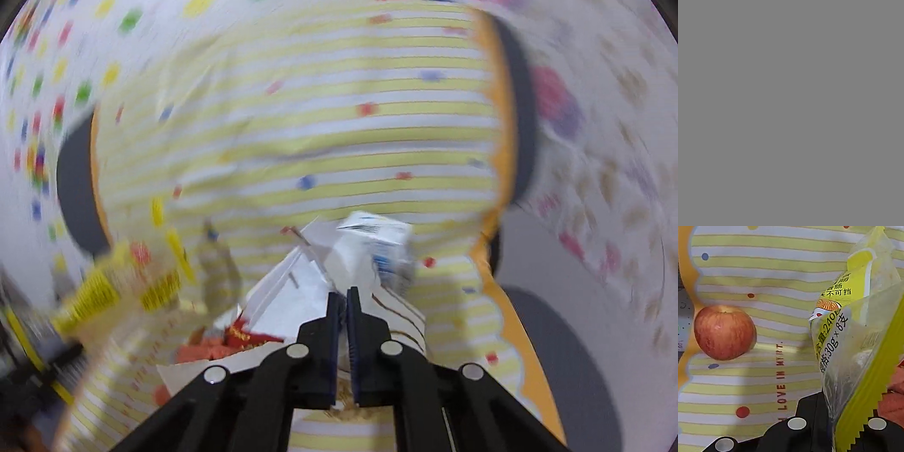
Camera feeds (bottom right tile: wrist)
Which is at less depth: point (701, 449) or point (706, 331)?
point (701, 449)

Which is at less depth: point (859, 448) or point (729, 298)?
point (859, 448)

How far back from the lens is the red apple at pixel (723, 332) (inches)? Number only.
10.8

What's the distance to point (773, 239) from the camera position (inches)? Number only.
10.0

